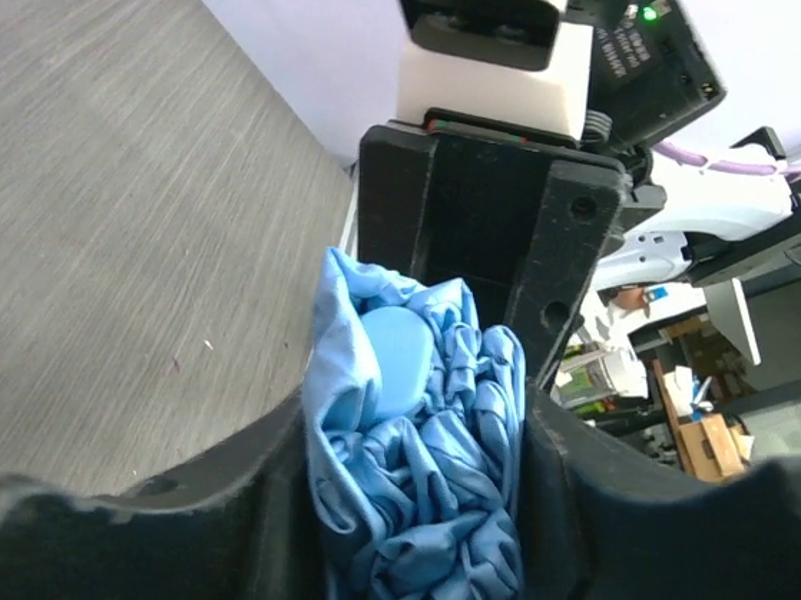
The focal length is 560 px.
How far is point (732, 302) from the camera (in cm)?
94.2
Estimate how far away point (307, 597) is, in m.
0.099
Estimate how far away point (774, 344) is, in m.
3.747
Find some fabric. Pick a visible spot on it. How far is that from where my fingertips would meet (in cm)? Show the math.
Where the fingertips would meet: pixel (423, 375), depth: about 14.9 cm
Fabric: pixel (413, 490), depth: about 9.5 cm
Ahead = object depth - fingertip depth = 9.5 - 14.9 = -5.4 cm
Right of the fingertips: about 0.0 cm
Down from the fingertips: about 1.3 cm
Total distance = sqrt(ahead^2 + right^2 + down^2) = sqrt((-5.4)^2 + 0.0^2 + 1.3^2) = 5.6 cm
